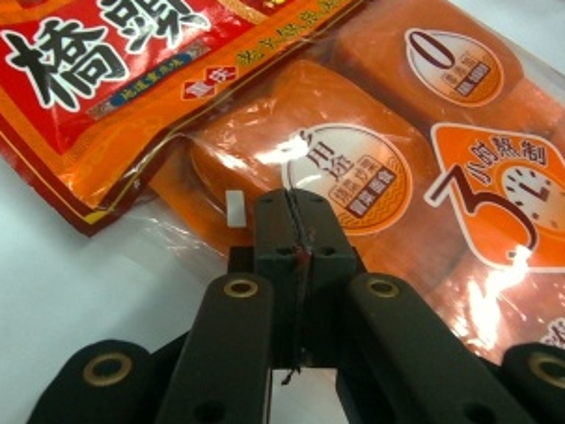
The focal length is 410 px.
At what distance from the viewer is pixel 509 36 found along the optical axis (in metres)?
0.195

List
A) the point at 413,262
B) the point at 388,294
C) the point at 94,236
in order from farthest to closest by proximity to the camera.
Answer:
the point at 94,236, the point at 413,262, the point at 388,294

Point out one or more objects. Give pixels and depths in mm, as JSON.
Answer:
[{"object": "red packet", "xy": [107, 71], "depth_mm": 126}]

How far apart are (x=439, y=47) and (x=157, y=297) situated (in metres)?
0.125

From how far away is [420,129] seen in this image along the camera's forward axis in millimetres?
124

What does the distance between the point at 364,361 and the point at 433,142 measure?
0.078 m

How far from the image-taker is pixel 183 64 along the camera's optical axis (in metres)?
0.134

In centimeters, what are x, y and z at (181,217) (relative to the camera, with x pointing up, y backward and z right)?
(-0.2, -11.6, -2.9)

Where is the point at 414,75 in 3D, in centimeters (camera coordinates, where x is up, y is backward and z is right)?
(4.5, -13.6, 4.3)

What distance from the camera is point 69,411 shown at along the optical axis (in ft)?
0.159

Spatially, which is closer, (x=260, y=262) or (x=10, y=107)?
(x=260, y=262)

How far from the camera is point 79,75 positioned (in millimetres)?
123

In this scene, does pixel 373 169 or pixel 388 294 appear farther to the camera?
pixel 373 169

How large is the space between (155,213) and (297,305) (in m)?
0.062

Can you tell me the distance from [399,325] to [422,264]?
3.2cm

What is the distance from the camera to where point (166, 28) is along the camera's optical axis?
0.456ft

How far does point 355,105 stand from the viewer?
0.368 feet

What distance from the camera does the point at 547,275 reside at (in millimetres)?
94
